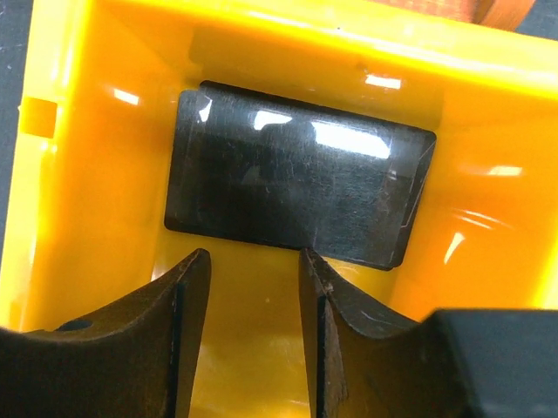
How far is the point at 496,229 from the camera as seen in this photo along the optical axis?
10.6 cm

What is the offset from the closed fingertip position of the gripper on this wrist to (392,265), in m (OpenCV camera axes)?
(0.056, 0.003, 0.002)

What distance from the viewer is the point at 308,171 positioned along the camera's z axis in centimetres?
14.2

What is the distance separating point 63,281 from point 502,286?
116 mm

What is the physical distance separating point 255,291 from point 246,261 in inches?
0.50

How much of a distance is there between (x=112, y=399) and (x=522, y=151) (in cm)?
10.6

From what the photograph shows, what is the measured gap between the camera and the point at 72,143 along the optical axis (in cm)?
8.7

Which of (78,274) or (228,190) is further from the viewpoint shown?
(228,190)

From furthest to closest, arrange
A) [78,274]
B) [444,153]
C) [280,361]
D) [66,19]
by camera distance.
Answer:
[280,361]
[444,153]
[78,274]
[66,19]

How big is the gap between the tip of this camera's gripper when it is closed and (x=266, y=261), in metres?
0.006

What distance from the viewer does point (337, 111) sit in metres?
0.139

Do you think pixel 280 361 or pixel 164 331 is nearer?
pixel 164 331

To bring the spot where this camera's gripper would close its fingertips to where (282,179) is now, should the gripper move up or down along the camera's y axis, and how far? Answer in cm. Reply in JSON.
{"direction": "up", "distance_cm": 3.0}

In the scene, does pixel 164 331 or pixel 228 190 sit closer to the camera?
pixel 164 331

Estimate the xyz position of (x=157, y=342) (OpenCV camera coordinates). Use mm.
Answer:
(-26, 28, 79)

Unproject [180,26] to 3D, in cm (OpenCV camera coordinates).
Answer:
(-2.3, -4.3, 8.8)

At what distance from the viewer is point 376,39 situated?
7.6cm

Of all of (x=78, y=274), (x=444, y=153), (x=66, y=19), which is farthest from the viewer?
(x=444, y=153)

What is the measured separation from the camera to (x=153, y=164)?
0.133m

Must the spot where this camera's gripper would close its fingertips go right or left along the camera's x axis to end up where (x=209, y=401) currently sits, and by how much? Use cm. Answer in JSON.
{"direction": "left", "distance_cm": 1.9}

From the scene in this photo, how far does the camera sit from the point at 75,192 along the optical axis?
9.3 centimetres

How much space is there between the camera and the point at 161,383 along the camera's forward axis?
83mm

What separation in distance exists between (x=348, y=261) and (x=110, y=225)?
0.285 feet

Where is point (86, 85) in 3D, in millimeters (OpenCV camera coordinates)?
(-45, -29, 87)

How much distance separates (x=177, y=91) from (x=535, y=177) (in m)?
0.113

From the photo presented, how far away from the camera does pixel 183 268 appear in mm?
118

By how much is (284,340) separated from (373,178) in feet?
0.245
